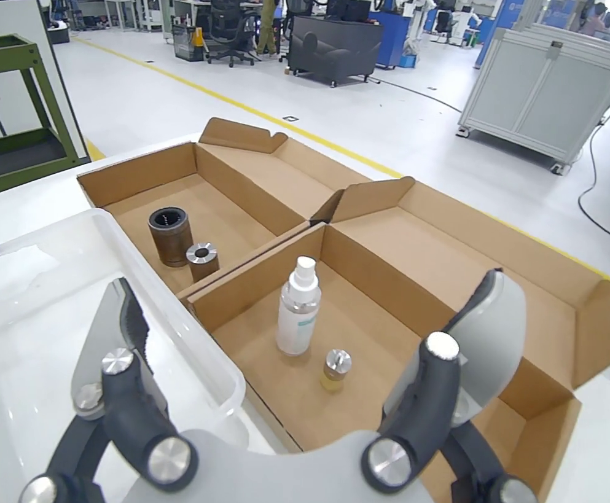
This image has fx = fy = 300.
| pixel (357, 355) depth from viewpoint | 34 cm |
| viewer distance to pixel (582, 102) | 188 cm |
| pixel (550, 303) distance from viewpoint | 39 cm |
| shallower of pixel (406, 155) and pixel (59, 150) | pixel (59, 150) |
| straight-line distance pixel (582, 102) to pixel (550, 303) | 239 cm |
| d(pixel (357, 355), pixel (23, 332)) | 40 cm |
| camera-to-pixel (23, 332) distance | 32 cm |
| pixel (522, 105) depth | 212 cm |
